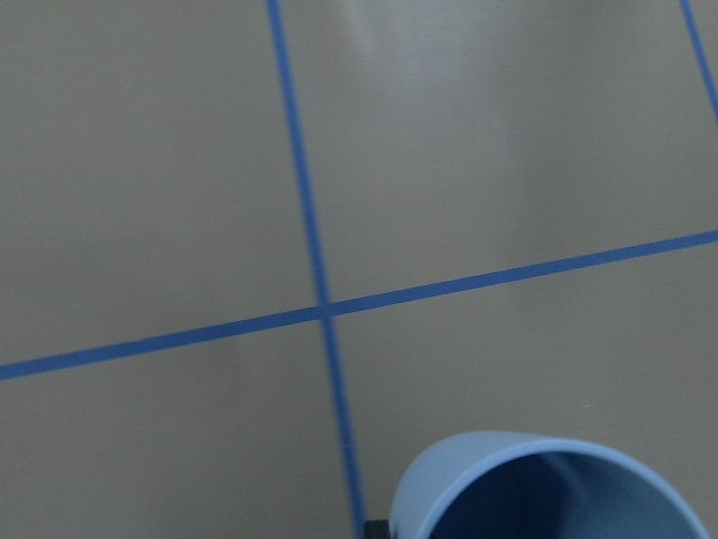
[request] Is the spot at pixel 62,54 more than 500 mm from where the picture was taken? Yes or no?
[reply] No.
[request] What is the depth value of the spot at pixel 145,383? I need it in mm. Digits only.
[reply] 366
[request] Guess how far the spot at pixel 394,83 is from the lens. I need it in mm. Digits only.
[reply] 434
